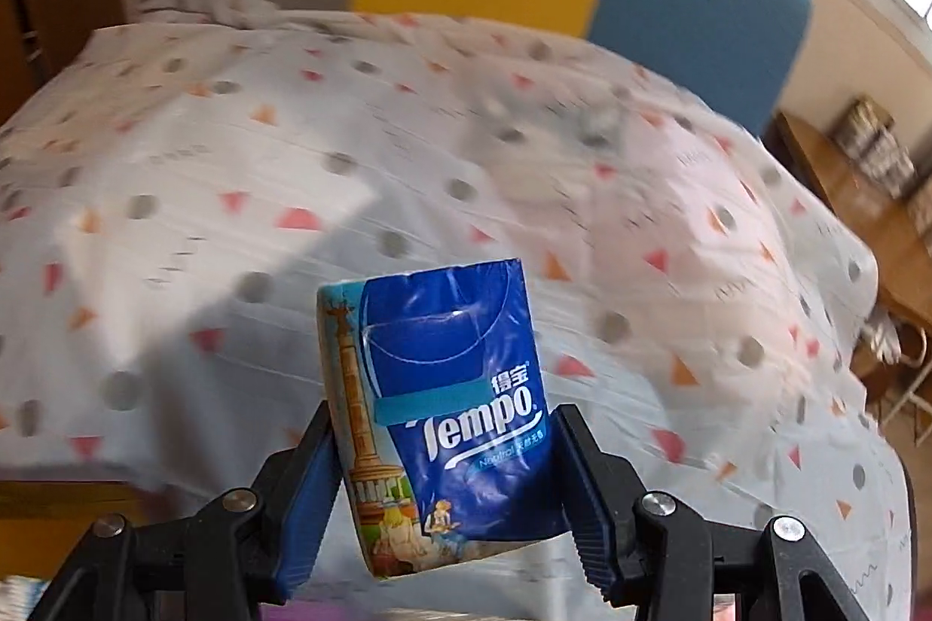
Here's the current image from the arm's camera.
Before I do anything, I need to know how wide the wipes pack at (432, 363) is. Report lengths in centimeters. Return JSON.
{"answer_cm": 4.7}
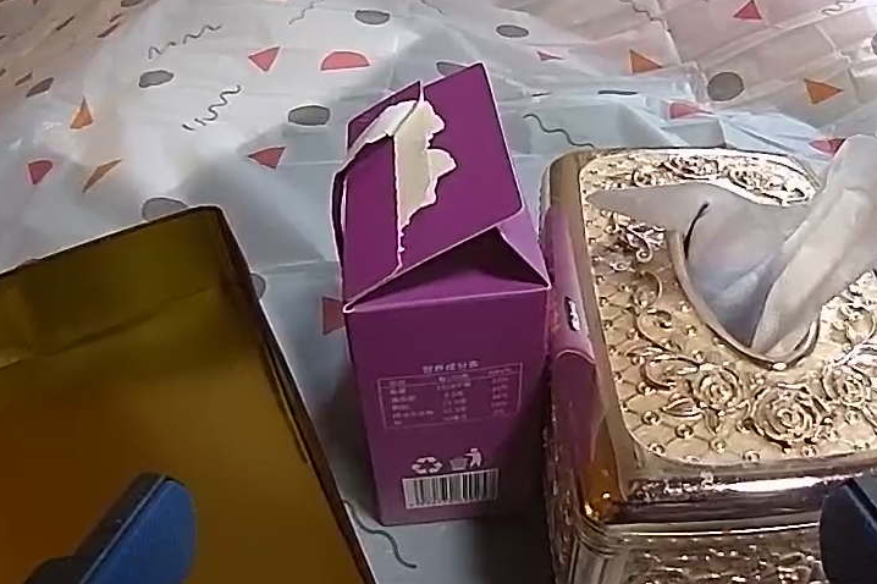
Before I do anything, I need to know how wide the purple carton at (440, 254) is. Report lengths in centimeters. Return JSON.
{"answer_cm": 5.8}
